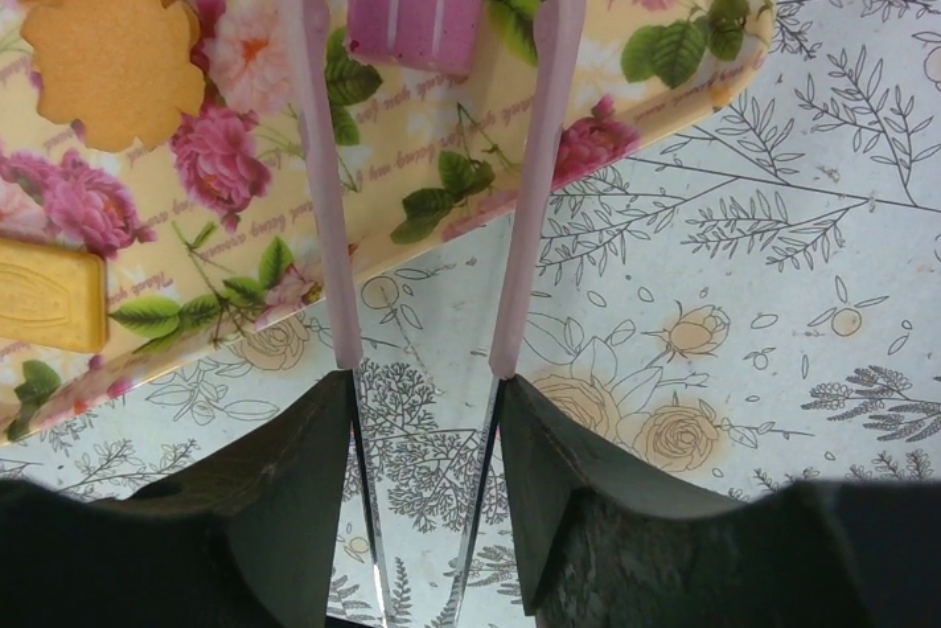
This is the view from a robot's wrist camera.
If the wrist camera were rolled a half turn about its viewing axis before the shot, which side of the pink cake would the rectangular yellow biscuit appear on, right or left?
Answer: Right
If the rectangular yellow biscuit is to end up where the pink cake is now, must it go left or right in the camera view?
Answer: Right
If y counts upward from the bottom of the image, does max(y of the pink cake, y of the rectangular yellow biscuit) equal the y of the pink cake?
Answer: Yes
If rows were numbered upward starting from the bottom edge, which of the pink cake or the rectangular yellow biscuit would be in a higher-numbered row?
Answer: The pink cake
